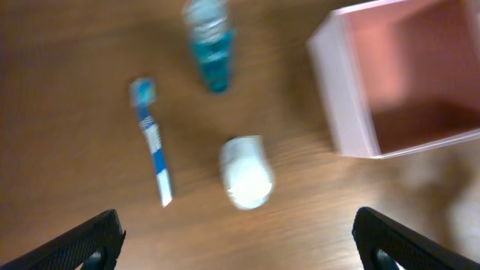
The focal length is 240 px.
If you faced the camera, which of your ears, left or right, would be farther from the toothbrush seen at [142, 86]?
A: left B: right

A

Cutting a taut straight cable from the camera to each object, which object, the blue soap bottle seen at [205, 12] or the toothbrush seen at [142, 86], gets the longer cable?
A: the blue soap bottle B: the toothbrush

B

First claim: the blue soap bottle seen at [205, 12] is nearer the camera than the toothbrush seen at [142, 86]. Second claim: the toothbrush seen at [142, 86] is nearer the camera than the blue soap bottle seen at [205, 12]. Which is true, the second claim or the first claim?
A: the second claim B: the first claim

B

